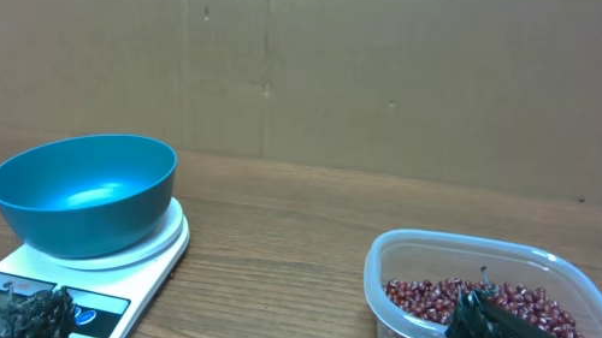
- After a pan to centre the scale at x=113, y=283 that goes twice as far as needed, on which side of centre does the scale at x=113, y=283 end up, right or left?
- right
- Does hugging the left side of the frame give more or less clearance from the light-blue bowl at x=81, y=190 than hugging the right side?
- less
